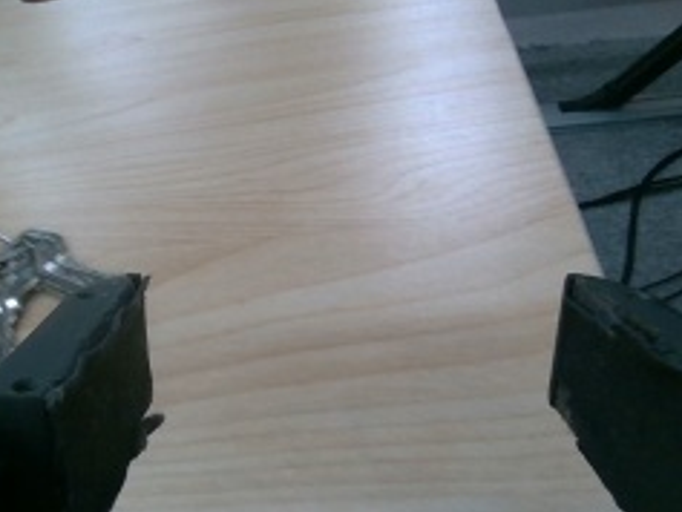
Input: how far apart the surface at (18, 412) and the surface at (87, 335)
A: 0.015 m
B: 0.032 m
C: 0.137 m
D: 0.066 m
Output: A: 0.015 m
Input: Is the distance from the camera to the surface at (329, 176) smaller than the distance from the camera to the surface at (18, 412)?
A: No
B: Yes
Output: A: No
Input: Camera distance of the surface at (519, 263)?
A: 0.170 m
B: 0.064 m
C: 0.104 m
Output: A: 0.170 m
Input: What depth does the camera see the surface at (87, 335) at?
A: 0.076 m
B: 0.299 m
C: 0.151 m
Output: A: 0.076 m
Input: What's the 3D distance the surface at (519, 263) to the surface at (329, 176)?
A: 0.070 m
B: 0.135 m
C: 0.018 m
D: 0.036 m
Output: A: 0.070 m
